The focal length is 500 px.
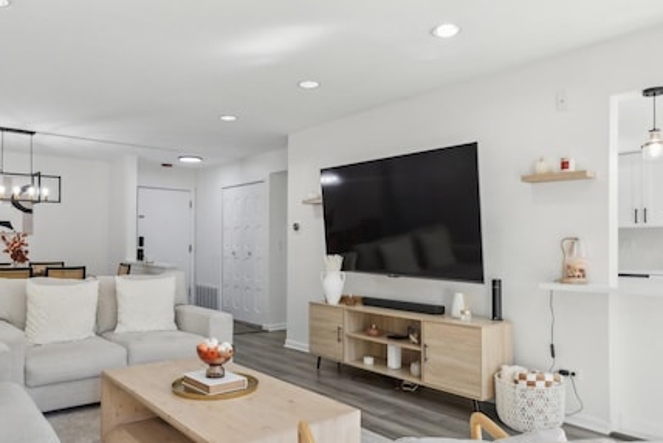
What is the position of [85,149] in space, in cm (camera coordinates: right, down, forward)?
(-320, -93, 642)

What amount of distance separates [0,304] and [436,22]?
347 centimetres

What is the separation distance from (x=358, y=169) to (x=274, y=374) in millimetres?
1929

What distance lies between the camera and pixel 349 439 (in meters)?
2.13

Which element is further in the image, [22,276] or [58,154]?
[58,154]

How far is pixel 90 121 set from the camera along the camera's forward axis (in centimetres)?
505

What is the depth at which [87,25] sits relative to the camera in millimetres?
2878

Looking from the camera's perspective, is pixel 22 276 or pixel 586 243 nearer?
pixel 586 243

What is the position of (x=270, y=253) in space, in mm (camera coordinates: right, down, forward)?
(-827, 430, 6663)

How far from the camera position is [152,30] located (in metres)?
2.97

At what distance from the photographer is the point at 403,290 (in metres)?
4.36

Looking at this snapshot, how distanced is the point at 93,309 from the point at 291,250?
7.51ft

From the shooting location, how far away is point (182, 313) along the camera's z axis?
412 centimetres

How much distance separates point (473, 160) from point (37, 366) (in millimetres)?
3137

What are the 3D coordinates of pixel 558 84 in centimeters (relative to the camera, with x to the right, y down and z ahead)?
(145, -88, 344)

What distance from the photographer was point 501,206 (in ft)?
12.2

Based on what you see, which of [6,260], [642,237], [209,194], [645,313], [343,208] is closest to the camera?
[645,313]

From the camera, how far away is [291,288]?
5.41m

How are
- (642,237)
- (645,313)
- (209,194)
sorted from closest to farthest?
(645,313)
(642,237)
(209,194)

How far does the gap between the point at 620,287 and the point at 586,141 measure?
92 cm

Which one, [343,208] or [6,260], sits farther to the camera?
[6,260]

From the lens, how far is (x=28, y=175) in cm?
657

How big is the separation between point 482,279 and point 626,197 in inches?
112
